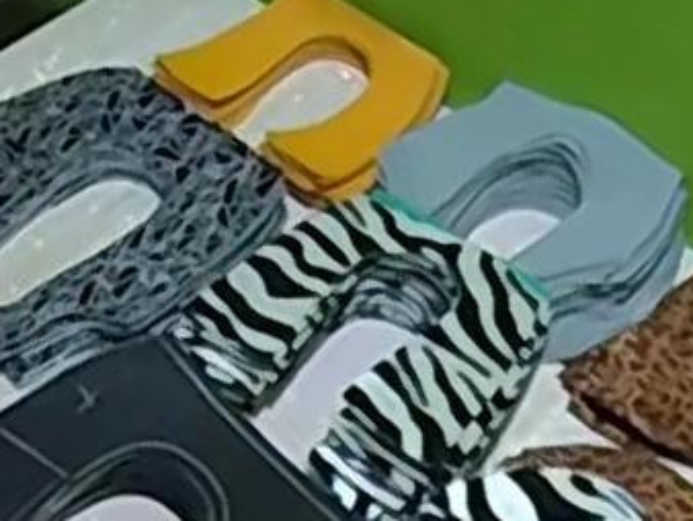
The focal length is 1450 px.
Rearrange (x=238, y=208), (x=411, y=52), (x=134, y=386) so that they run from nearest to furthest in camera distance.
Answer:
(x=134, y=386) → (x=238, y=208) → (x=411, y=52)

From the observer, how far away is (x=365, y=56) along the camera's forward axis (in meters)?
0.87

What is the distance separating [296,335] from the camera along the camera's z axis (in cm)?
70.9

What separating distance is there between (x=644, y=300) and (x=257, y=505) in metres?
0.24

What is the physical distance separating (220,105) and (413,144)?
126 mm

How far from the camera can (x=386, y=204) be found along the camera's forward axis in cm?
75.8

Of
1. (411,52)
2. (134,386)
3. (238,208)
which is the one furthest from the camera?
(411,52)

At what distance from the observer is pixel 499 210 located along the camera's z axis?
801 mm

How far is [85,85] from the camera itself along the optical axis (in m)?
0.84

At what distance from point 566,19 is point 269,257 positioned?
0.20 meters

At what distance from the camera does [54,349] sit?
736 millimetres

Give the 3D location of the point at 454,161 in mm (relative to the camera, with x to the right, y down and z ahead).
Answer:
(58, -54, 797)

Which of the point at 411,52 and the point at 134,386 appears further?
the point at 411,52

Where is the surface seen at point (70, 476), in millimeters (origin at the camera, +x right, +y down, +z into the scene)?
(-129, 101, 671)

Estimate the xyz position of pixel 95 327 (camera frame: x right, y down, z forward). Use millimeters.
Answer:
(-129, 34, 736)

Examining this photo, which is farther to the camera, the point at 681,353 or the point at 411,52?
the point at 411,52

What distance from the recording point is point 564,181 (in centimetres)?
80.3

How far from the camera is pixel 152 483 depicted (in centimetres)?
67.9

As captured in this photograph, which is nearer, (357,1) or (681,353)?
(681,353)

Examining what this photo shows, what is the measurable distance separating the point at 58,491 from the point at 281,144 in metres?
0.27

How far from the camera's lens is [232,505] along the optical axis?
2.112ft

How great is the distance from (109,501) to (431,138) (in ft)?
0.90

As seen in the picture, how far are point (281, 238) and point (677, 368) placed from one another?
0.20 meters
